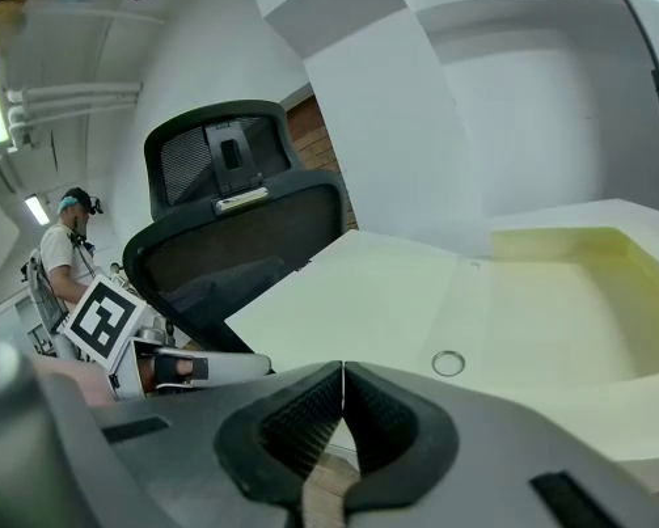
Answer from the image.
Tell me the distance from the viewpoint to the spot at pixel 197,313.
36.8 cm.
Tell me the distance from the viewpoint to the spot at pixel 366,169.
59.2 cm.
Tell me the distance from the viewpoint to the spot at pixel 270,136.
36.1 cm.
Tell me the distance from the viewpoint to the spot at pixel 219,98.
77.7 cm.
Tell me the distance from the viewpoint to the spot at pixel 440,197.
52.0 cm.
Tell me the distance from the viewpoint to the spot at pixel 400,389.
7.1 cm.
